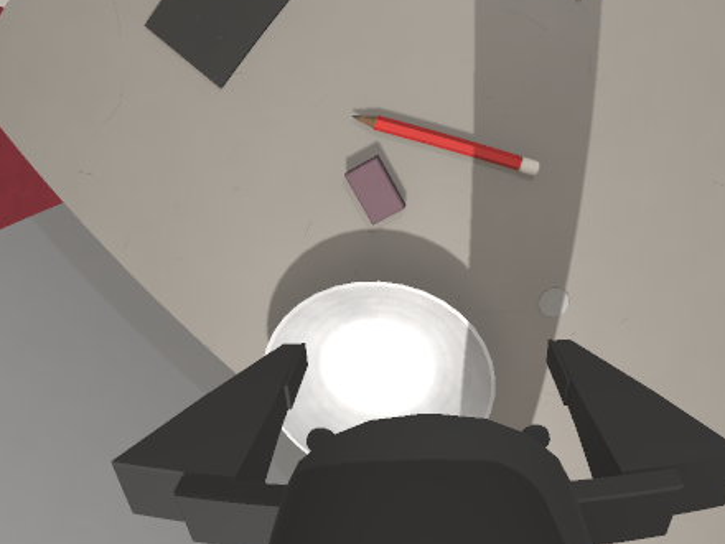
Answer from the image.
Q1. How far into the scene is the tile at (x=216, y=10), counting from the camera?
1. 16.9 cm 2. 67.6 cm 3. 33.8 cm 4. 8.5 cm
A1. 3

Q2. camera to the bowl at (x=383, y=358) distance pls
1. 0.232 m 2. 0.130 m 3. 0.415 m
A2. 3

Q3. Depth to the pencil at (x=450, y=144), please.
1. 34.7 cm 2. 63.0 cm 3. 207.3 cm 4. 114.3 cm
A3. 1

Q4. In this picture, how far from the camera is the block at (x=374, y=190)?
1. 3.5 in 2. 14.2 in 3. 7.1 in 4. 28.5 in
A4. 2

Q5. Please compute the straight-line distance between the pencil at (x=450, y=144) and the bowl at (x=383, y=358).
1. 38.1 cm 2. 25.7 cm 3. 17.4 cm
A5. 3

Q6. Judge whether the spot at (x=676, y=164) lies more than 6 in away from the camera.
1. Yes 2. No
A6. 1

